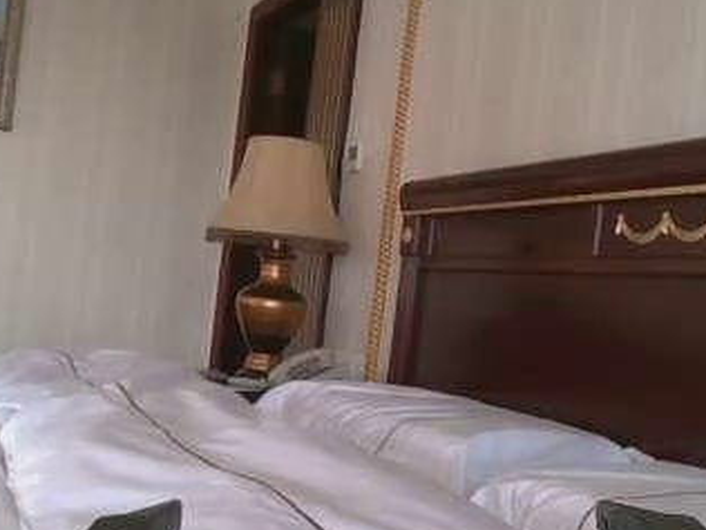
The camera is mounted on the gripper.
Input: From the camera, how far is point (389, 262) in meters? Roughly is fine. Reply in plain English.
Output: From the viewpoint of this photo, point (389, 262) is 2.4 metres away.
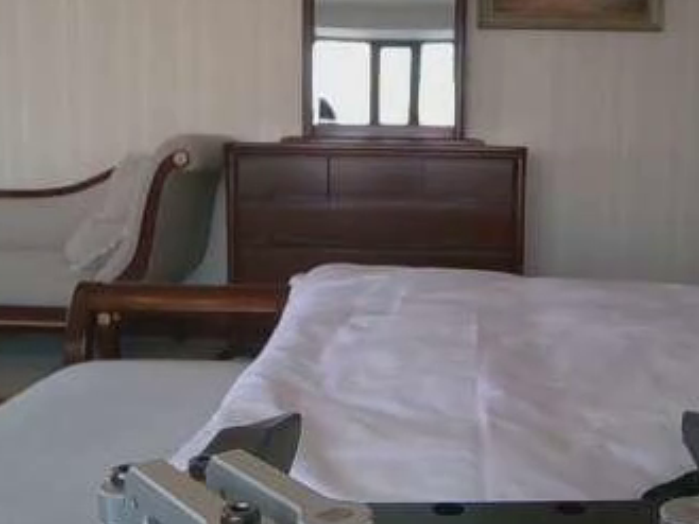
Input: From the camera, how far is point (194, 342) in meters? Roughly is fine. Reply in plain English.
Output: From the viewpoint of this photo, point (194, 342) is 3.7 metres away.
